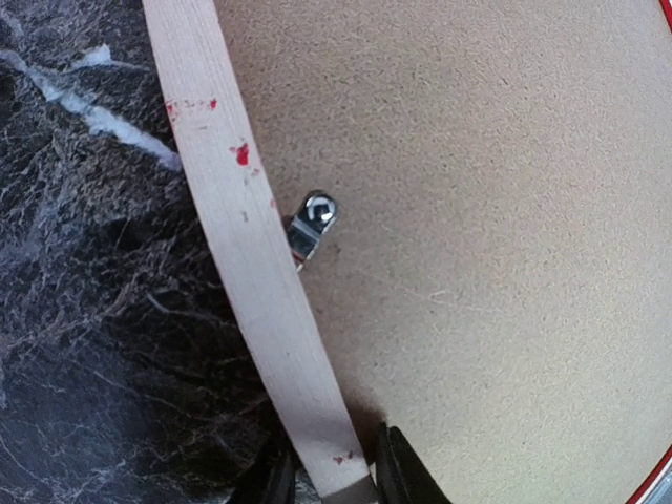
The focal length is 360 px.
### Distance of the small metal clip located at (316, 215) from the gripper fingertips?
0.063 meters.

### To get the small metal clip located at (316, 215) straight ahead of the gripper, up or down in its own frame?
Up.

